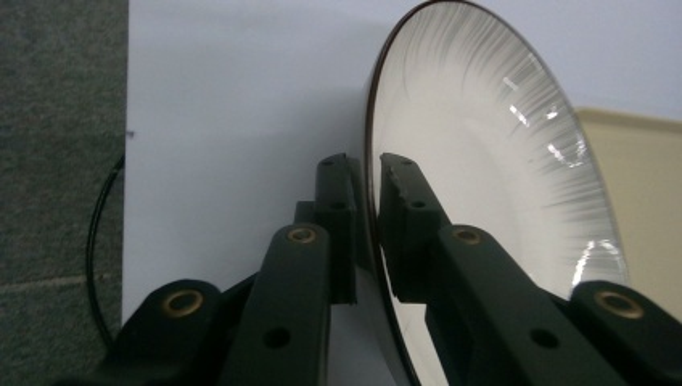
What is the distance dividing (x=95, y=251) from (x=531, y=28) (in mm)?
777

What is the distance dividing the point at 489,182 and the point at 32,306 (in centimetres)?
78.4

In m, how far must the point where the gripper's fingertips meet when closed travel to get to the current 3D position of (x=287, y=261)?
0.049

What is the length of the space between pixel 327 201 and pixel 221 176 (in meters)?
0.063

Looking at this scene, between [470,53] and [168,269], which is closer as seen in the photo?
[168,269]

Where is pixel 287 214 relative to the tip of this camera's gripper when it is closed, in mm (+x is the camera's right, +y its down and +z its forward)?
(-32, 7, 31)

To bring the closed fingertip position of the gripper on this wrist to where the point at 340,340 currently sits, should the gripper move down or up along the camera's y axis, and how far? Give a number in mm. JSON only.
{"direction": "down", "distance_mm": 56}

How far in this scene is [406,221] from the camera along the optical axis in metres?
0.083

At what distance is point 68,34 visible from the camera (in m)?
0.751

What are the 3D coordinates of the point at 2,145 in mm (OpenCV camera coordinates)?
(-636, -90, 652)

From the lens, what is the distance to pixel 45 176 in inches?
26.21

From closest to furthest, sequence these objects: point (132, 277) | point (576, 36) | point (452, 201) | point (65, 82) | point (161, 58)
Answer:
point (132, 277) → point (161, 58) → point (452, 201) → point (576, 36) → point (65, 82)

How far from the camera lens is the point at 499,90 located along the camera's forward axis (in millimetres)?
188

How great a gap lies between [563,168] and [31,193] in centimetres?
84.0

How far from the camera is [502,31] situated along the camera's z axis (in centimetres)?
17.6

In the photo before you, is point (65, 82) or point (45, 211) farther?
point (65, 82)

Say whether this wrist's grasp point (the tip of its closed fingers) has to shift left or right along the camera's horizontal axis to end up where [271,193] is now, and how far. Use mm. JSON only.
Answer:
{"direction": "left", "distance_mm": 38}

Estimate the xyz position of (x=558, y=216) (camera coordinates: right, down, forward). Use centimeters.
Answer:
(11.7, 1.2, 18.6)

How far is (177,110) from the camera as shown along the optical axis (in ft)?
0.438

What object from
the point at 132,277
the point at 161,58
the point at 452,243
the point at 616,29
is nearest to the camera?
the point at 452,243

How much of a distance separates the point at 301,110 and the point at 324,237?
0.093 meters

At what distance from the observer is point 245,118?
14.4 centimetres

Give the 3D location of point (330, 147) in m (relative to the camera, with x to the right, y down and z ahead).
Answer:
(-0.005, -0.021, 0.158)

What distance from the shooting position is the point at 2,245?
61.4 centimetres

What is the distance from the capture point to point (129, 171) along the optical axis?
12.2 centimetres

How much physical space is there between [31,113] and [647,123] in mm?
951

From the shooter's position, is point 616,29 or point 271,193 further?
point 616,29
